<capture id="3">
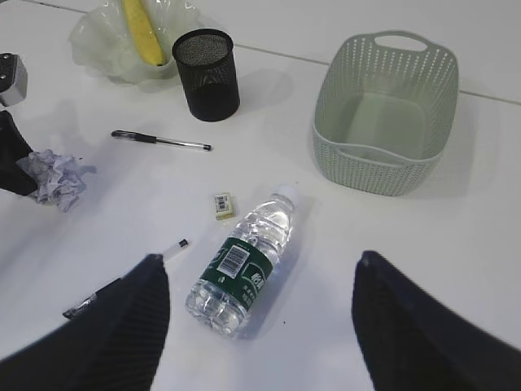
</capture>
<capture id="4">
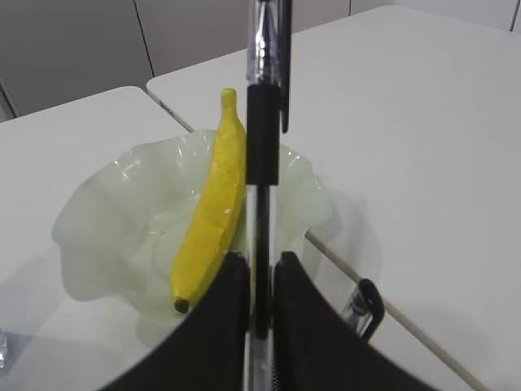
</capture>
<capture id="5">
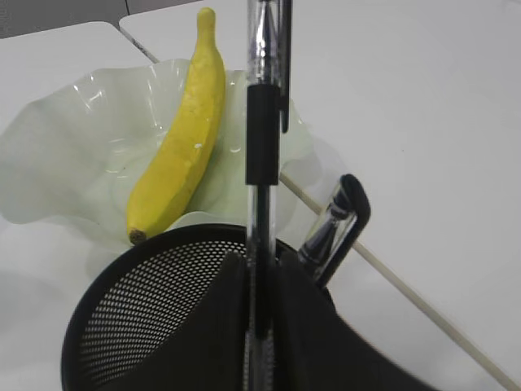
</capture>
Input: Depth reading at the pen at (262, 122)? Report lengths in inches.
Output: 4.0 inches
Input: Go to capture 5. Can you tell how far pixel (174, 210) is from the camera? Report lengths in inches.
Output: 10.8 inches
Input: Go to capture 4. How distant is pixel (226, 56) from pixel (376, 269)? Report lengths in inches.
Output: 22.1 inches
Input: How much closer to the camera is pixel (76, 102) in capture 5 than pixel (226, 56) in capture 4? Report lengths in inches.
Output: 16.7 inches
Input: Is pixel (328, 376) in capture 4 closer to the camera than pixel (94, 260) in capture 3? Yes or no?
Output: yes
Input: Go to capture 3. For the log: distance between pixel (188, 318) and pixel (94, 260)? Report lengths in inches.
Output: 5.5 inches
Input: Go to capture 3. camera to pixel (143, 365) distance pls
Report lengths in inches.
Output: 3.8 inches
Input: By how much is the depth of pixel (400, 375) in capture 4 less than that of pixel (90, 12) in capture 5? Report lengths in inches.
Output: 43.5 inches
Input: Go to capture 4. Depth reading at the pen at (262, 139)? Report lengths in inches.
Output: 4.0 inches
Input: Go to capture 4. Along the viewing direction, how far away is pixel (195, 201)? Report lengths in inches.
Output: 16.4 inches
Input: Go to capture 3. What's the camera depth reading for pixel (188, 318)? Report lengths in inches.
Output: 17.0 inches
